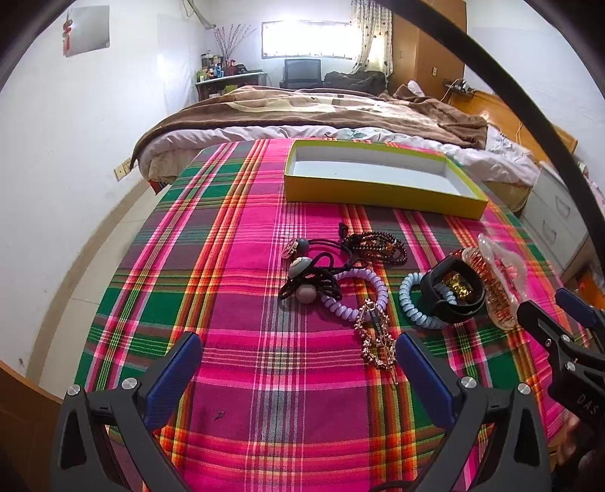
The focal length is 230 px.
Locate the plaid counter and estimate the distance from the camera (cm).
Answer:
(242, 379), 13.3 cm

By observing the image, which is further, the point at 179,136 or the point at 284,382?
the point at 179,136

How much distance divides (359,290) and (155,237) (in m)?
0.225

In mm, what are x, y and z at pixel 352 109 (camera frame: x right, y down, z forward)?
(273, -806, 997)

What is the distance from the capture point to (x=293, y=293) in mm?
172

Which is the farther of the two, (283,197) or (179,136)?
(179,136)

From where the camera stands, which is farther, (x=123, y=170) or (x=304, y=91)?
(x=304, y=91)

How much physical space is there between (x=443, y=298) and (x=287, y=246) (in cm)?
14.6

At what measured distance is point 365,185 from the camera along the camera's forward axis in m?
0.242

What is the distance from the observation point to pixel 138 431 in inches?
1.58

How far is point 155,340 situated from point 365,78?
2.845 metres

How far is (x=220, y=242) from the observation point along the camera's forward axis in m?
0.222

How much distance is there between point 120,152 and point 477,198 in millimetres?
1754

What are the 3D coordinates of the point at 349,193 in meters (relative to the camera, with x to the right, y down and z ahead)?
(0.057, -0.081, 0.254)

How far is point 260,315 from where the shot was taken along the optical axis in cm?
16.7

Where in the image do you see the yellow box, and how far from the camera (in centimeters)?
(378,189), 24.5 centimeters

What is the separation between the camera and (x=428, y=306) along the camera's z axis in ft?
0.505

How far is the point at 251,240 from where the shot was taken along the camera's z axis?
8.74 inches

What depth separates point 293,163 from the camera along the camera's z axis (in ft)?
1.052
